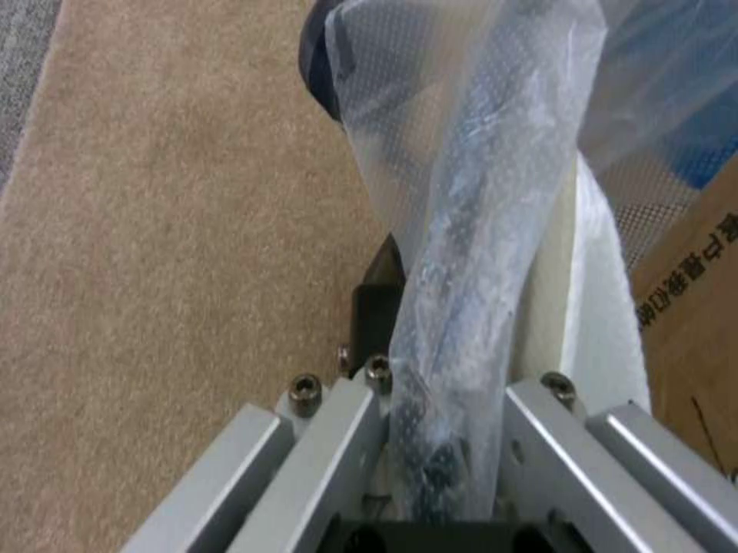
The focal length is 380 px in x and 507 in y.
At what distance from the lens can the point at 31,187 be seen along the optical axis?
35.1 cm

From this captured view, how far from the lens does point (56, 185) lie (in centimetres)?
35.4

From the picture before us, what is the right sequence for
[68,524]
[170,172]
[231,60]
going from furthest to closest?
[231,60]
[170,172]
[68,524]

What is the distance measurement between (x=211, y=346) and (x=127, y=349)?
0.070 m

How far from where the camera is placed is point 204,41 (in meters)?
0.419

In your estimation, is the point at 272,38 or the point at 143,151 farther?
the point at 272,38

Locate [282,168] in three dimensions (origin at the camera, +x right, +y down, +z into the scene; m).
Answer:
(-0.088, -0.086, 0.385)

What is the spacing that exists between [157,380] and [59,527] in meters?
0.100

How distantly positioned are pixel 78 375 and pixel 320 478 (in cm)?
33.9

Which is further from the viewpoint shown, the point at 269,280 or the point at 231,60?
the point at 231,60

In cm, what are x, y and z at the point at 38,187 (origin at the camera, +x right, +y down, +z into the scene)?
(-31.3, -6.6, 35.2)

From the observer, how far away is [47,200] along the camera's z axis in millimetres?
349

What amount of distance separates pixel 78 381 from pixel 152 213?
0.414 ft

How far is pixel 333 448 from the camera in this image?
0.236 ft

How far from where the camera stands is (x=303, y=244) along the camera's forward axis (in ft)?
1.197

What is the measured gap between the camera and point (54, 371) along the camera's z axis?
30.8cm

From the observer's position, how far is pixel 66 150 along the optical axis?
1.199 feet

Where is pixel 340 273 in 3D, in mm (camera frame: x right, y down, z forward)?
(-26, -5, 360)

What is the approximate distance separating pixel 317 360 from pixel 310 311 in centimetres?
3.6

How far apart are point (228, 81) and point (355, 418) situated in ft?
1.330

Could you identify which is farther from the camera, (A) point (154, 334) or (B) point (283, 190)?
(B) point (283, 190)

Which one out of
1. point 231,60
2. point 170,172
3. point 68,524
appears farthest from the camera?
point 231,60

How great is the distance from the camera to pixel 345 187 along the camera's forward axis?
38.7 centimetres
